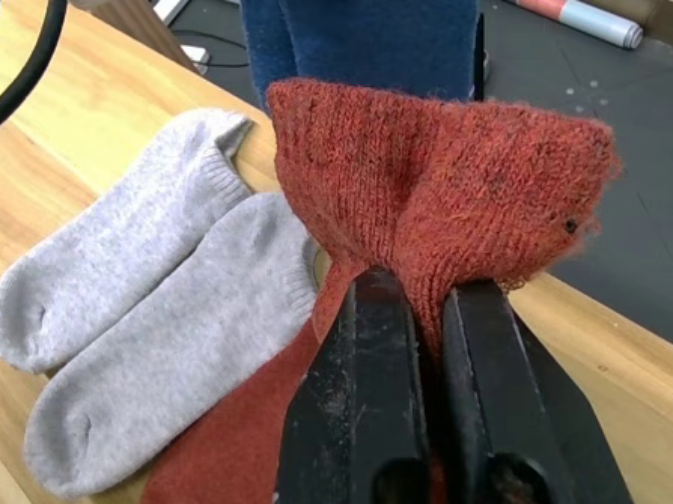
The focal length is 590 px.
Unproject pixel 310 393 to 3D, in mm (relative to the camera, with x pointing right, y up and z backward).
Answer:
(-3, -17, -72)

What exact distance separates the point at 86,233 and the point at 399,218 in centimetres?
30.4

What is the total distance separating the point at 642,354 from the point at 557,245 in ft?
0.639

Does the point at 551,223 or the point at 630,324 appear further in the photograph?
the point at 630,324

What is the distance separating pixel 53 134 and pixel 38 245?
107mm

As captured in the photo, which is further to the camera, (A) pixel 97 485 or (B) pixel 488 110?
(A) pixel 97 485

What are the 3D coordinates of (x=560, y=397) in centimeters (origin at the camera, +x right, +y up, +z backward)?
(2.6, -1.7, -6.8)

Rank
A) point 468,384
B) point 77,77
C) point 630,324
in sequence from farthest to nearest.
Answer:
1. point 77,77
2. point 630,324
3. point 468,384

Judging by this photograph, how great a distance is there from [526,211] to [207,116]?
1.024 ft

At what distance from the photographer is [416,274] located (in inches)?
3.37

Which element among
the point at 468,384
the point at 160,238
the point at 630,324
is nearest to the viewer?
the point at 468,384

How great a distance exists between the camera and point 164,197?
347mm

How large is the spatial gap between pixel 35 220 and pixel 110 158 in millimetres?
62

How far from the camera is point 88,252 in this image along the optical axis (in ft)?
1.141

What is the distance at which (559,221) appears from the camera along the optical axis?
0.081m

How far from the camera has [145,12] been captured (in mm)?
490

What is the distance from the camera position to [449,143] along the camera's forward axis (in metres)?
0.089

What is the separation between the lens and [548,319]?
0.865 feet

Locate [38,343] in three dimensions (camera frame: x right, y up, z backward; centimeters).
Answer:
(-15.9, -4.8, -32.3)

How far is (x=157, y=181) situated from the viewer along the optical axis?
0.356 m

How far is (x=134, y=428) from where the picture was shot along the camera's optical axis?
285 mm

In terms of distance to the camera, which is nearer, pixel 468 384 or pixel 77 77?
pixel 468 384

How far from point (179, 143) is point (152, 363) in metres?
0.136
